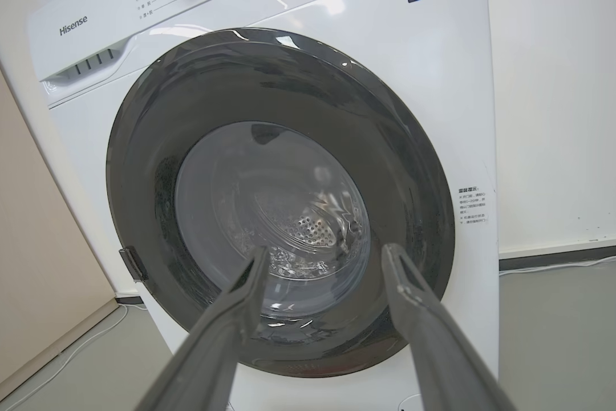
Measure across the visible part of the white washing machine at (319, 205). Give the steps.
Real span ≈ 51.8 cm
Opposite edges: (94, 205), (495, 205)
Span in pixels = 495 − 94 = 401 px
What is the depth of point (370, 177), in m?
0.29
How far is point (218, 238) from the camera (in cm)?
42.3
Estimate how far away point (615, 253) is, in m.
0.70
